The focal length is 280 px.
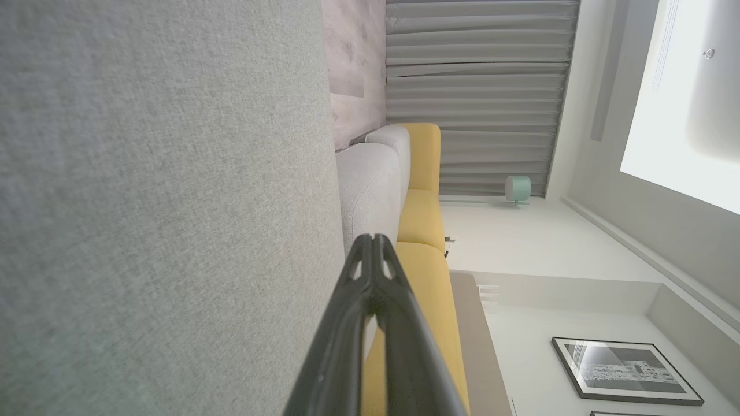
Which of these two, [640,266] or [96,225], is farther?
[640,266]

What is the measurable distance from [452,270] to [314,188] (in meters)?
1.903

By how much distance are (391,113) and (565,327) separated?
2.819m

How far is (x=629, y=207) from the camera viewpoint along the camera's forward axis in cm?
245.5

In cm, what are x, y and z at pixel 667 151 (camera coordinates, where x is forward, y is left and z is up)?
(217.6, -242.5, 55.6)

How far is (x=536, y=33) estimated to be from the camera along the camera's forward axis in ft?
9.675

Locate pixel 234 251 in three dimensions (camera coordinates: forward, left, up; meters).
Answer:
(0.161, 0.077, -0.018)

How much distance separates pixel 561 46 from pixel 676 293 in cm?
267.0

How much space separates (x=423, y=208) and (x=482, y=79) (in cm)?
195.0

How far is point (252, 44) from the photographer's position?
17.4 centimetres

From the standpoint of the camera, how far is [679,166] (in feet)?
6.693

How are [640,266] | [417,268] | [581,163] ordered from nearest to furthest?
[417,268]
[640,266]
[581,163]

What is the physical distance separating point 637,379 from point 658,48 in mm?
2562

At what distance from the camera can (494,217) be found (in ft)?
9.751

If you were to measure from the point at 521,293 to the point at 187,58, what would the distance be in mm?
2271

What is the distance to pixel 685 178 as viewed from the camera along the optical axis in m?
1.949

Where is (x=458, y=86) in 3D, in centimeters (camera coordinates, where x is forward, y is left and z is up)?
(325.9, -102.9, 154.9)

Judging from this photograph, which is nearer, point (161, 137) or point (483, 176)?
point (161, 137)

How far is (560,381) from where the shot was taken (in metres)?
1.486

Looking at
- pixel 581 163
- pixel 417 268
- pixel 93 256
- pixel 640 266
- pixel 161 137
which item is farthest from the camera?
pixel 581 163

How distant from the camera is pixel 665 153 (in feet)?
7.144

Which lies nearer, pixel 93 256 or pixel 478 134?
pixel 93 256

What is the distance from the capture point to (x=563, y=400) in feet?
4.545
